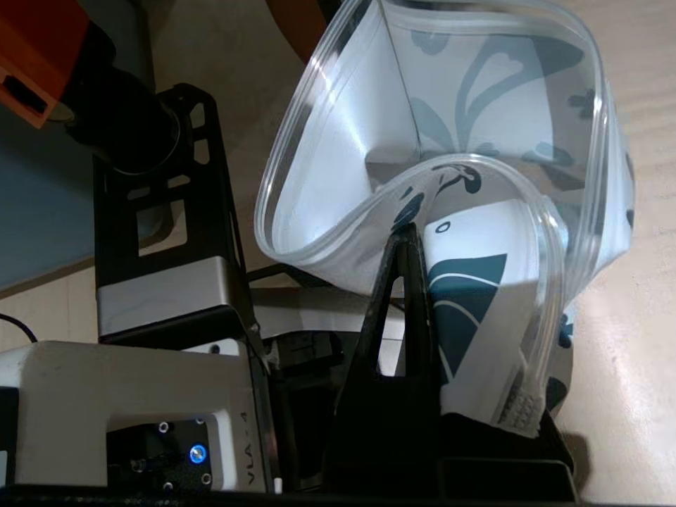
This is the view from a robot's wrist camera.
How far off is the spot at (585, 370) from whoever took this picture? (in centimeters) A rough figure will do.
19

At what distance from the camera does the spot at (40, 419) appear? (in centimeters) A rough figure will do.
22

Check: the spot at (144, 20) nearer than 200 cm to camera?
yes

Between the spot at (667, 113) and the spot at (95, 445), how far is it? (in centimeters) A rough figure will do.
33

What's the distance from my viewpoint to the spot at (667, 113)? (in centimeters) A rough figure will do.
20

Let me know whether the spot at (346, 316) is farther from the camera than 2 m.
no

